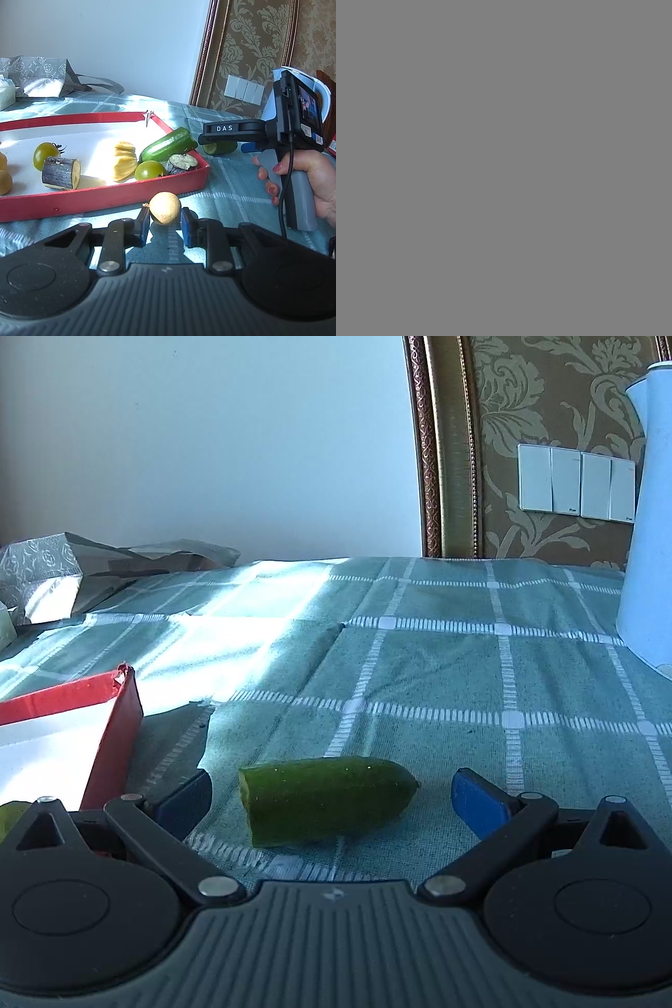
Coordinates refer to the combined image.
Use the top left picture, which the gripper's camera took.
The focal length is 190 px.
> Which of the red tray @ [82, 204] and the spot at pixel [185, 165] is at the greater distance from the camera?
the spot at pixel [185, 165]
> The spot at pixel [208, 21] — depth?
55 cm
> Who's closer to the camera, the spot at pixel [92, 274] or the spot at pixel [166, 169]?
the spot at pixel [92, 274]
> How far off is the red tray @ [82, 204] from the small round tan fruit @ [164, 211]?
8 cm
